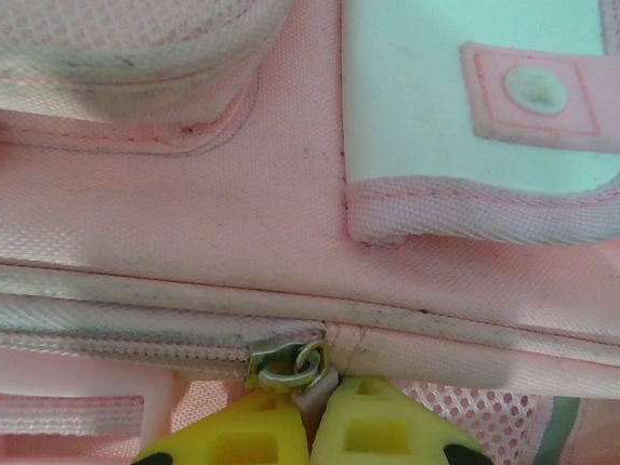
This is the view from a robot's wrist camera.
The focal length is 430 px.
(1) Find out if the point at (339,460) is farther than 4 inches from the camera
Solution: no
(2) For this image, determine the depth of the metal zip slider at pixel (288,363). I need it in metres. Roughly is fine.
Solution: approx. 0.08 metres
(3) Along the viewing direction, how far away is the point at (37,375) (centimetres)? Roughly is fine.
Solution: approx. 8 centimetres
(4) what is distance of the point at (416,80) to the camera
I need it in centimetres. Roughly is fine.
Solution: approx. 8 centimetres
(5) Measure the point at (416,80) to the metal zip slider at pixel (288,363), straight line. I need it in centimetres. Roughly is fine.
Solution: approx. 6 centimetres
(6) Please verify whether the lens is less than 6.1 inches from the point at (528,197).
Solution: yes
